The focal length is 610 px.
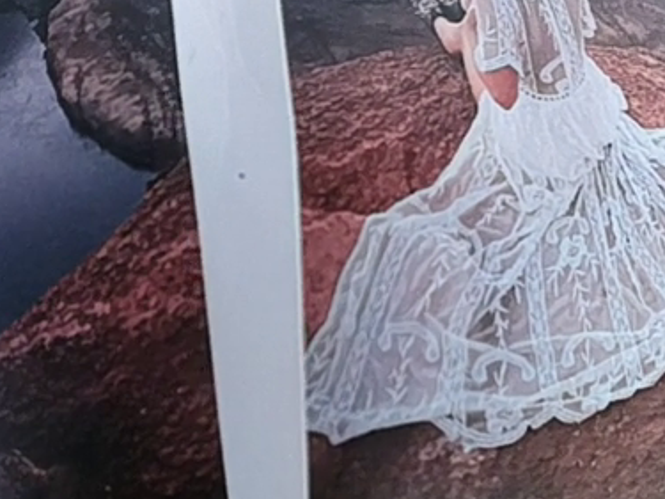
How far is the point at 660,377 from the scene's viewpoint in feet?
0.371

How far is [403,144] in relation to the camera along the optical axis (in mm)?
104

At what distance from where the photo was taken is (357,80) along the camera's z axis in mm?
103

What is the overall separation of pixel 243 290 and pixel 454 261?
3.7cm

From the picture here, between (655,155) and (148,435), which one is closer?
(148,435)

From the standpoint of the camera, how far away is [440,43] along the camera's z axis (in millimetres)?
108

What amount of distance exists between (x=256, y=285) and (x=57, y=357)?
0.034 m

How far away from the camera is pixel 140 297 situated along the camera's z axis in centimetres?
9.2

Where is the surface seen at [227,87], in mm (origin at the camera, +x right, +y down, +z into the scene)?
(-17, -27, 98)

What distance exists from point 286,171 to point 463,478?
61mm

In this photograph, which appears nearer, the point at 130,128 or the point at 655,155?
the point at 130,128

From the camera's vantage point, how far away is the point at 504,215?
0.107m

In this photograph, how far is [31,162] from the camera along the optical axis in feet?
0.293

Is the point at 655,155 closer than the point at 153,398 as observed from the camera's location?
No

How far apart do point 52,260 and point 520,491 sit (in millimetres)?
92

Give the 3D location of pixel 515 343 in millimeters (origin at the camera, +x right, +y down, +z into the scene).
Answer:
(33, 16, 106)

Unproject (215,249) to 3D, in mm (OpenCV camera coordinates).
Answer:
(-19, 0, 95)

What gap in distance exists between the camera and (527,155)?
0.359ft

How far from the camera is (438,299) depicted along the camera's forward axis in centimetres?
10.3

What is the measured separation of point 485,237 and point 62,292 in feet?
0.236
